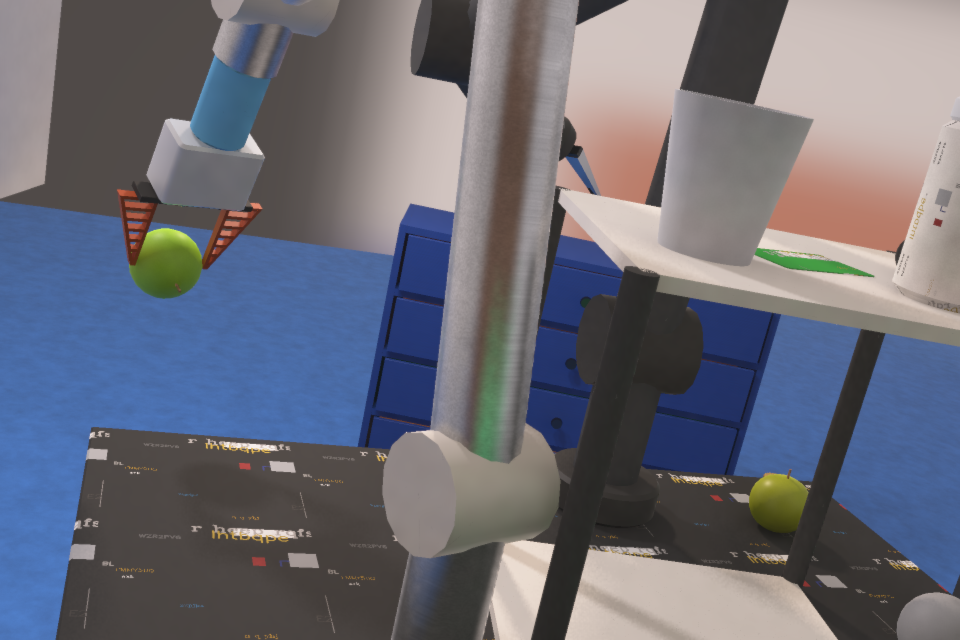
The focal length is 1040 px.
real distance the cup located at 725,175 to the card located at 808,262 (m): 0.134
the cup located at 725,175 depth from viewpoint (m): 0.625
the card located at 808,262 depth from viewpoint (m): 0.722
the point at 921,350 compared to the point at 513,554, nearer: point at 513,554
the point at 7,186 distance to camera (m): 4.994
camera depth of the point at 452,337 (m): 0.582
